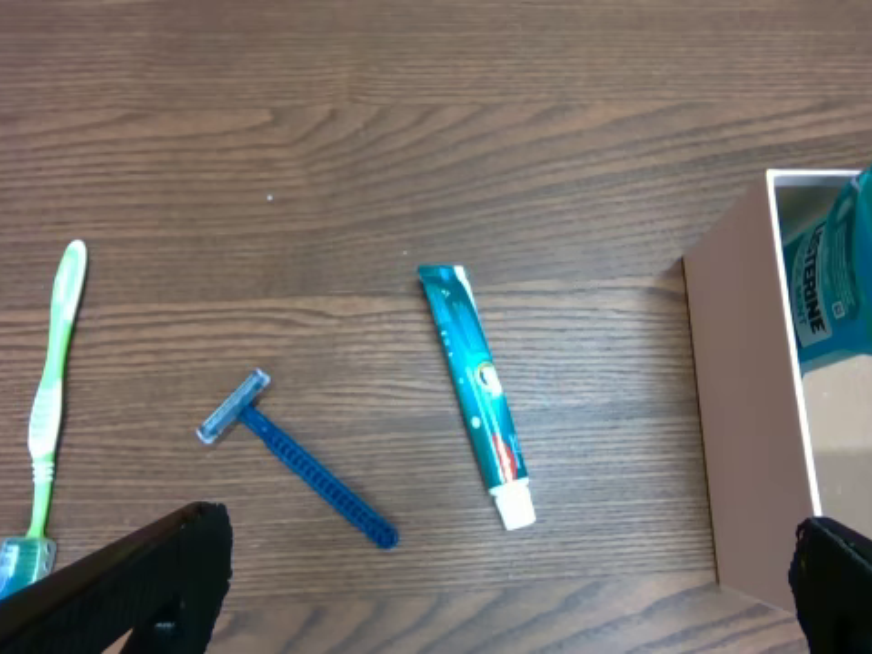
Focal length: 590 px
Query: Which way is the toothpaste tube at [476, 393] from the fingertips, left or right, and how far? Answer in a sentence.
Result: Seen from the wrist camera, the toothpaste tube at [476, 393] is offset from the fingertips by 0.6 inches to the left.
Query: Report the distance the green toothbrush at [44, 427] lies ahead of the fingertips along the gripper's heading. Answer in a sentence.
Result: Along where the gripper points, the separation between its tips and the green toothbrush at [44, 427] is 6.8 inches.
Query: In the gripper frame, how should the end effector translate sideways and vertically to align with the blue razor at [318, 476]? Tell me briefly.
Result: Shift 3.8 inches to the left and 5.0 inches down.
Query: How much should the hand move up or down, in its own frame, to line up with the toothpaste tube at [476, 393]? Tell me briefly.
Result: Move the gripper 3.6 inches down.
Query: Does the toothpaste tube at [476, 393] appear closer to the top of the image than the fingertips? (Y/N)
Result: Y.
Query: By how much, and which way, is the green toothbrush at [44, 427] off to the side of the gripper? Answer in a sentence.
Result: To line the gripper up with the green toothbrush at [44, 427], it needs to move 9.3 inches to the left.
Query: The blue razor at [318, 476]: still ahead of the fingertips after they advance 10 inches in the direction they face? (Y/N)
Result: N
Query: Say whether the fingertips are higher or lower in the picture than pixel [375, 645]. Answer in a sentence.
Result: In the picture, the fingertips appear higher than pixel [375, 645].
